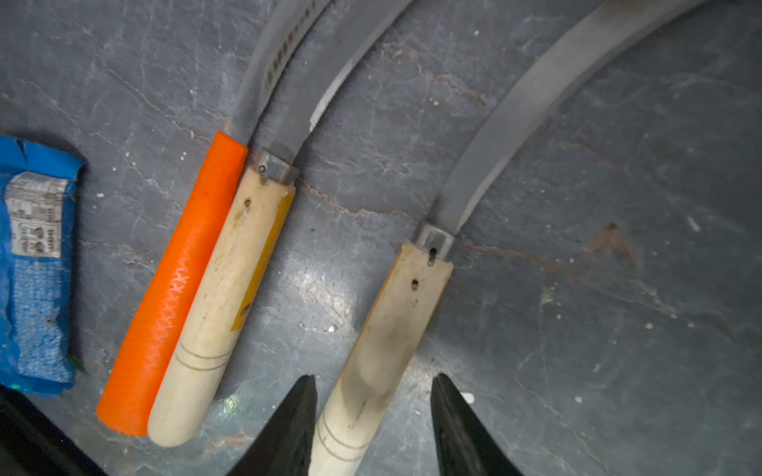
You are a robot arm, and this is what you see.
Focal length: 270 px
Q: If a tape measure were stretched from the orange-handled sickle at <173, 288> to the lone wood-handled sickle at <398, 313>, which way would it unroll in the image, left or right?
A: right
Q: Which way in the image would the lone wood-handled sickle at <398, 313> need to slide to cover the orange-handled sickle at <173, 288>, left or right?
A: left
